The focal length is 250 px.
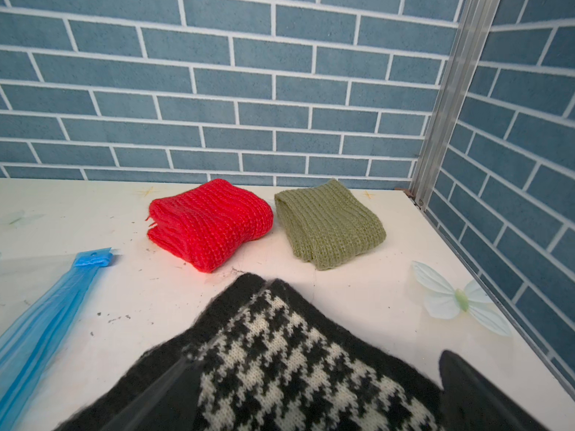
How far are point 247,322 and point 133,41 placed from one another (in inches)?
15.82

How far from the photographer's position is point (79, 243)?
318 mm

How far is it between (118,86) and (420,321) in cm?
50.7

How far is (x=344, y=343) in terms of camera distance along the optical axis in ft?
0.564

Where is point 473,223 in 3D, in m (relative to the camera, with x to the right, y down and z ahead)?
(0.298, 0.011, 0.371)

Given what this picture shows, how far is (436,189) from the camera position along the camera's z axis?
1.524 feet

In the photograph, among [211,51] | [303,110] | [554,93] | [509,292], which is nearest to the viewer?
[554,93]

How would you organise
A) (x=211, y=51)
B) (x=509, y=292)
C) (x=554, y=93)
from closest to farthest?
(x=554, y=93)
(x=509, y=292)
(x=211, y=51)

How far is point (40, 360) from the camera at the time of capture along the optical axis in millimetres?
208

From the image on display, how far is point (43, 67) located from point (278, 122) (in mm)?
333

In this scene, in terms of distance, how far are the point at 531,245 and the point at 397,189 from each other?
9.84 inches

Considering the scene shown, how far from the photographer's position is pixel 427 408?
136 mm

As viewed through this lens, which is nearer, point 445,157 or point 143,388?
point 143,388

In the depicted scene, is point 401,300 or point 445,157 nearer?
point 401,300

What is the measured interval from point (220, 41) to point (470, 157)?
418 millimetres

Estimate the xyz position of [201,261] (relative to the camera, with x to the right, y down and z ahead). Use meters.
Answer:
(-0.088, 0.045, 0.267)

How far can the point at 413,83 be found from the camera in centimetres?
40.9

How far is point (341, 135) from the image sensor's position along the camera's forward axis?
44.7 cm

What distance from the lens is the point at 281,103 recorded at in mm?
419

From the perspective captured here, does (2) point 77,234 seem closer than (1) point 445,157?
Yes

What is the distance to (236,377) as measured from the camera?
15.7cm

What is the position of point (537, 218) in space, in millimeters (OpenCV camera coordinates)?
(300, 3, 269)

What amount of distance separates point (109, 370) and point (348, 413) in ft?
0.603
